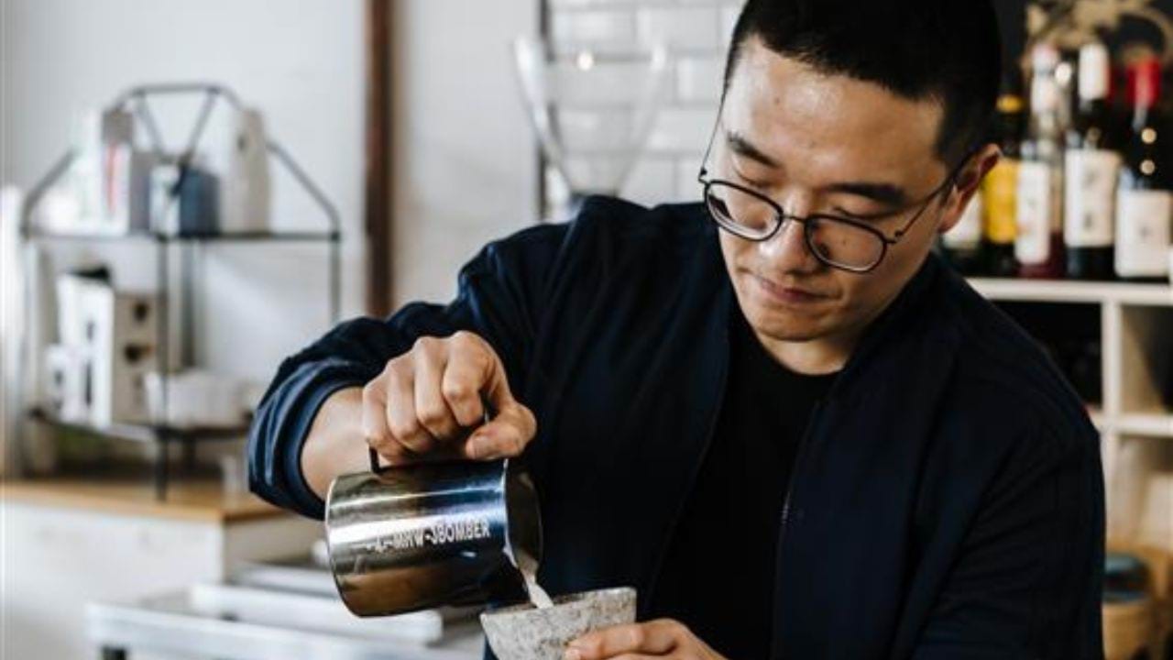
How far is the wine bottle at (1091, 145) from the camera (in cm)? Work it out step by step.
Edge pixels: (1096, 40), (1088, 279)
Physical size ≈ 34.0 cm
Size in the image = √((1096 - 1088)² + (279 - 40)²) = 239 px
Focal length ≈ 2050 px
Distance from the camera = focal length · physical size / size in the image = 2050 · 34.0 / 239 = 291.6 cm
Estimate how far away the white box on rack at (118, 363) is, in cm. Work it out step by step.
Edge pixels: (109, 285), (118, 423)
Physical size ≈ 25.7 cm
Size in the image = √((118 - 109)² + (423 - 285)²) = 138 px
Distance from the camera = focal length · physical size / size in the image = 2050 · 25.7 / 138 = 381.8 cm
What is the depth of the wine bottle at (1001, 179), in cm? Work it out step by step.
Edge pixels: (1009, 82), (996, 275)
Physical size ≈ 28.5 cm
Size in the image = √((1009 - 996)² + (275 - 82)²) = 193 px
Distance from the camera = focal length · physical size / size in the image = 2050 · 28.5 / 193 = 302.7 cm
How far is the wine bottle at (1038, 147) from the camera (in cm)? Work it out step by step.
Edge pixels: (1045, 44), (1036, 278)
Physical size ≈ 34.0 cm
Size in the image = √((1045 - 1036)² + (278 - 44)²) = 234 px
Distance from the camera = focal length · physical size / size in the image = 2050 · 34.0 / 234 = 297.9 cm
